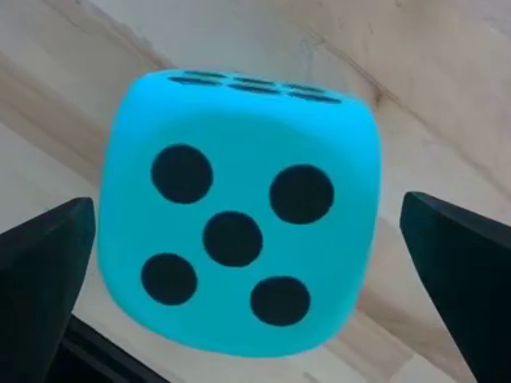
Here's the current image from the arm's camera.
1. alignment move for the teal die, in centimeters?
left: 0.5 centimeters; up: 0.3 centimeters
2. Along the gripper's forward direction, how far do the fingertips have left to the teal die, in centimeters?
0.7 centimeters
